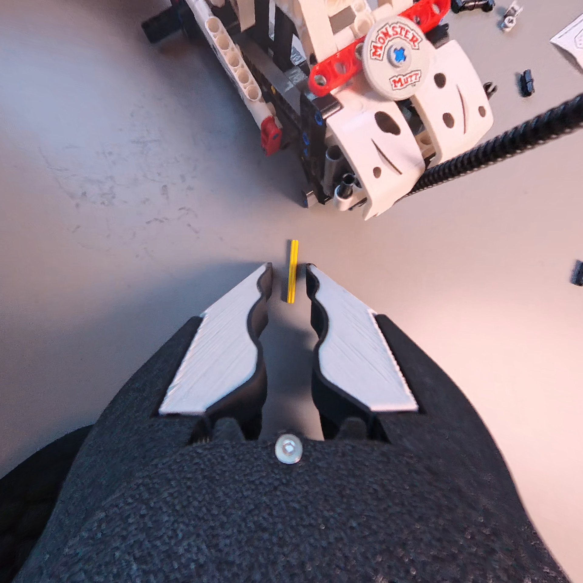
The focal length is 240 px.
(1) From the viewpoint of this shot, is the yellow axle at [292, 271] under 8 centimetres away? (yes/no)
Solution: No
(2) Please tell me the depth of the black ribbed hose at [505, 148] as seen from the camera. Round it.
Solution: ~7 centimetres
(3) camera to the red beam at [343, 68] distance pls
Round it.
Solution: ~8 centimetres
